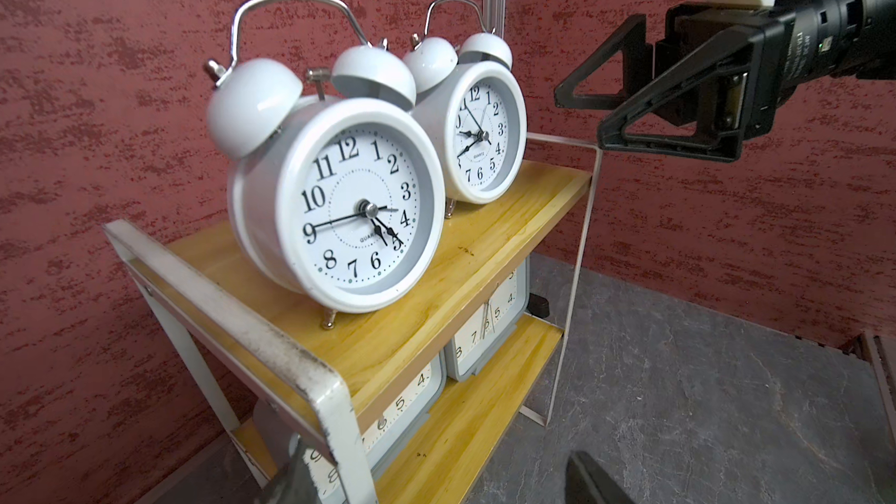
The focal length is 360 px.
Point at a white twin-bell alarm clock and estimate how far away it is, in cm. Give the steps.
Position in the image: (334, 181)
Opposite edges: (229, 180), (420, 125)
Span in the image = √((420 - 229)² + (180 - 125)²) = 199 px
Real span ≈ 7.6 cm
Distance = focal length · real span / span in the image = 360 · 7.6 / 199 = 13.7 cm
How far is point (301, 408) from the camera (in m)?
0.13
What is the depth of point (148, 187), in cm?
36.5
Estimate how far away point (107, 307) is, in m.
0.37
